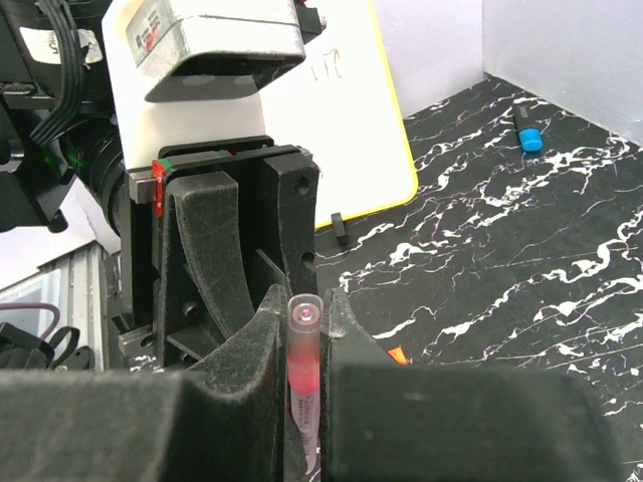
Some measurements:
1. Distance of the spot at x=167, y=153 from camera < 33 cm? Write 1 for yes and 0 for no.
1
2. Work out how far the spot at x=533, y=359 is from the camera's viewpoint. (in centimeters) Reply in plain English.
The camera sees the spot at x=533, y=359 at a depth of 40.4 cm.
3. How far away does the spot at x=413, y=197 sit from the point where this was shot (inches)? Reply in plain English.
From the lens, the spot at x=413, y=197 is about 21.9 in away.
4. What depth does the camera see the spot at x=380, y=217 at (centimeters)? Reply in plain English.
Looking through the camera, the spot at x=380, y=217 is about 58.8 cm away.
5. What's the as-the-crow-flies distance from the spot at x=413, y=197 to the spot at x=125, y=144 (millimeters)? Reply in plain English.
The estimated distance from the spot at x=125, y=144 to the spot at x=413, y=197 is 448 mm.
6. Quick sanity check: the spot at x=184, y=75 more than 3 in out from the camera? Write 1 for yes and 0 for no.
1
